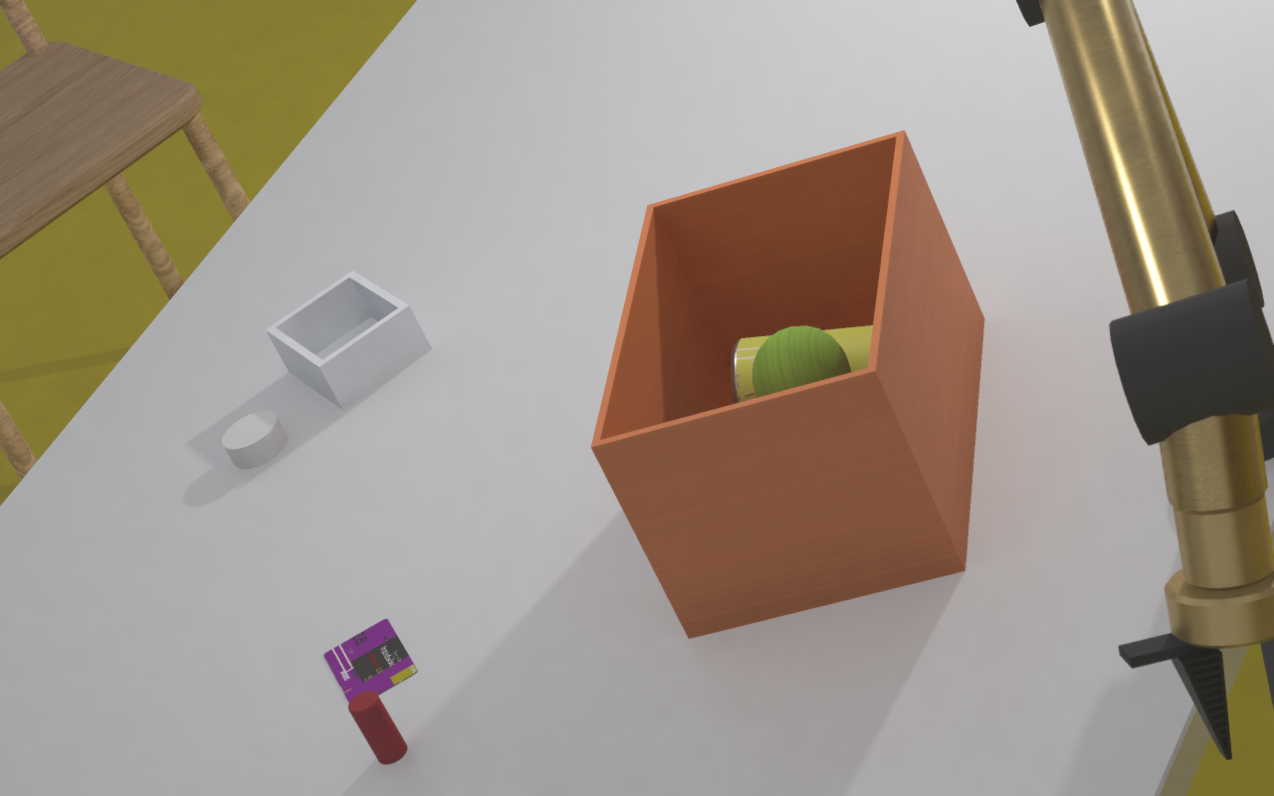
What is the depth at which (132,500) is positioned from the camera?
276.7 cm

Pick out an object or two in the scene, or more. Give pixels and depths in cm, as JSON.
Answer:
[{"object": "card", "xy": [370, 661], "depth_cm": 242.6}, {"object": "cap", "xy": [255, 440], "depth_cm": 272.1}]

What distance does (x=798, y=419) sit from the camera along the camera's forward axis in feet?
7.126

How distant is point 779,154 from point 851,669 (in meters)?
0.721

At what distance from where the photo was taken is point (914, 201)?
2356mm

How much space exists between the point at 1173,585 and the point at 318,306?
1251 mm

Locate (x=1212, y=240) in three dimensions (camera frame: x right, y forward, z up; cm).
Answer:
(36.5, 212.6, 10.0)

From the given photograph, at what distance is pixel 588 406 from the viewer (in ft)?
8.515

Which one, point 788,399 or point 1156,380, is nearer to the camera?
point 1156,380

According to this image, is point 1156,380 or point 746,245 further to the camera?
point 746,245

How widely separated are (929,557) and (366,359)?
68.0cm

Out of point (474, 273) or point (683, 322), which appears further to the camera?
point (474, 273)

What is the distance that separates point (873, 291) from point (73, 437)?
804 millimetres

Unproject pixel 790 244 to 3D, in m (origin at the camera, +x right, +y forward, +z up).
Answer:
(0.112, 2.445, 0.112)

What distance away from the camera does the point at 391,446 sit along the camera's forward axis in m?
2.668

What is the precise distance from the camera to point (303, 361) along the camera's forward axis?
2.766m

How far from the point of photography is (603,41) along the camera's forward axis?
312.1cm

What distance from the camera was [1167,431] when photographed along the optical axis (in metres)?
1.669
